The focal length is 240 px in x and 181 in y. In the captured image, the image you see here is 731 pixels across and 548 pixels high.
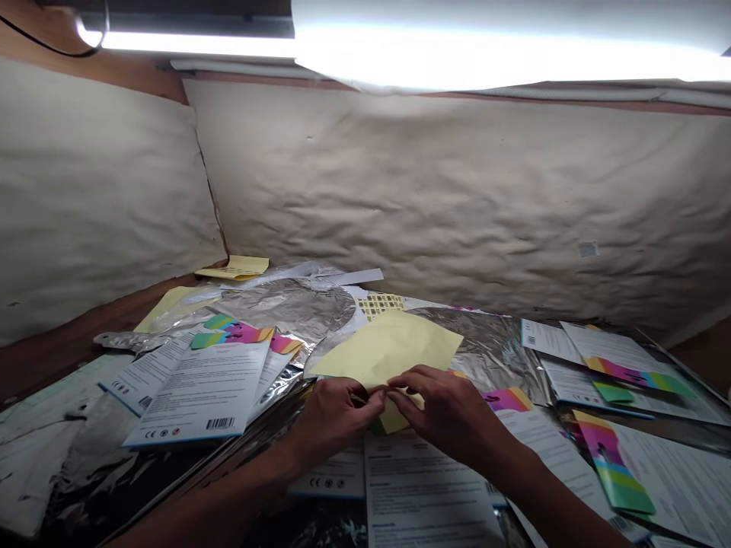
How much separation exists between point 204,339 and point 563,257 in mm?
724

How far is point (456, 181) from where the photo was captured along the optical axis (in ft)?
1.470

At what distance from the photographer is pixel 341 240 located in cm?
59.4

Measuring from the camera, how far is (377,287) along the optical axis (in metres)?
0.660

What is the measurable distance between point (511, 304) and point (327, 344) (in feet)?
1.550

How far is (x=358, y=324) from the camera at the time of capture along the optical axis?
535 mm

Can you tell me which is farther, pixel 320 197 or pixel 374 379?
pixel 320 197

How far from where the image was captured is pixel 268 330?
0.432 m

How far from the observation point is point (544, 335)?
0.522 metres

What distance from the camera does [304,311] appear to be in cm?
56.0

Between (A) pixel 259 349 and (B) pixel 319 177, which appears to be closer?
(A) pixel 259 349

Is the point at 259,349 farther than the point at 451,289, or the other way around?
the point at 451,289

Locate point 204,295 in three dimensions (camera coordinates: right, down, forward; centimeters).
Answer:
(-37.9, 6.8, 56.2)

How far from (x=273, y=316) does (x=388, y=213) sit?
39.6 cm

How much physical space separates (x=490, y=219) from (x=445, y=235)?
0.095 m

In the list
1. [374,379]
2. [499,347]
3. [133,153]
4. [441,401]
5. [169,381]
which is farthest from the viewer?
[499,347]

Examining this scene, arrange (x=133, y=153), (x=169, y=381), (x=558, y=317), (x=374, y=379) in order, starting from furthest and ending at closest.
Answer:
(x=558, y=317), (x=133, y=153), (x=169, y=381), (x=374, y=379)

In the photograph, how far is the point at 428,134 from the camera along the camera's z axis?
1.328ft

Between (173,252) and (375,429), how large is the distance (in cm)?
60.2

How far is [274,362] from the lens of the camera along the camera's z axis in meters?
0.409

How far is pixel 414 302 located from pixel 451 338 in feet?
0.549

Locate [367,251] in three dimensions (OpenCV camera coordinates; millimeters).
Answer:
(4, -76, 599)

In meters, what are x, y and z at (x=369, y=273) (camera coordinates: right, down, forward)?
(0.009, -0.002, 0.617)
